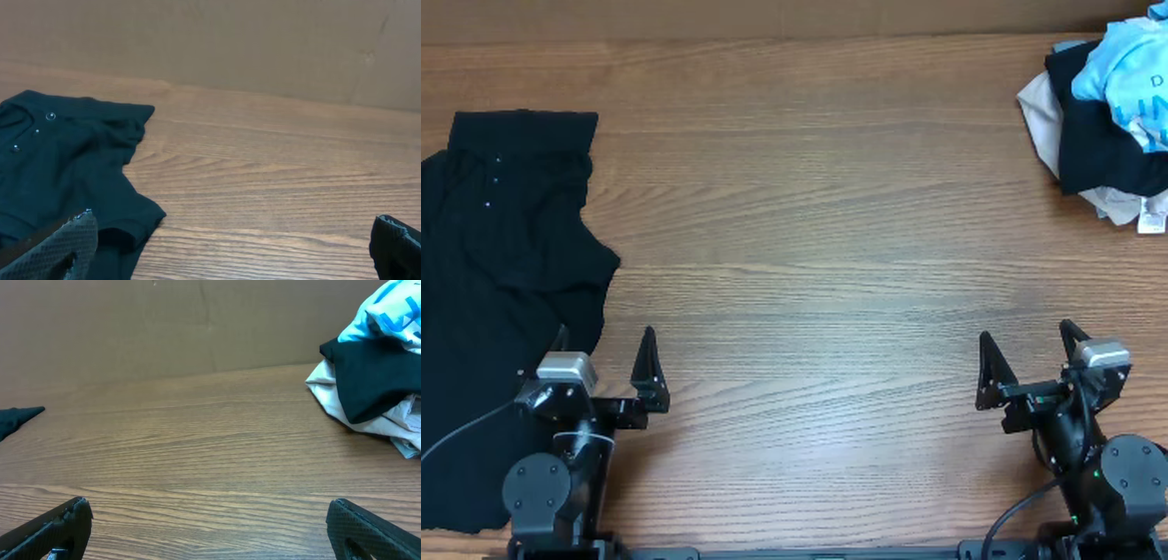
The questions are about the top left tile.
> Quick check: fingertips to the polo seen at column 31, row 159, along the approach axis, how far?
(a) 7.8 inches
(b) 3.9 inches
(a) 7.8 inches
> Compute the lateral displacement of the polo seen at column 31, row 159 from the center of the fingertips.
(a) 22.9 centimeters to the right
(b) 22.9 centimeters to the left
(b) 22.9 centimeters to the left
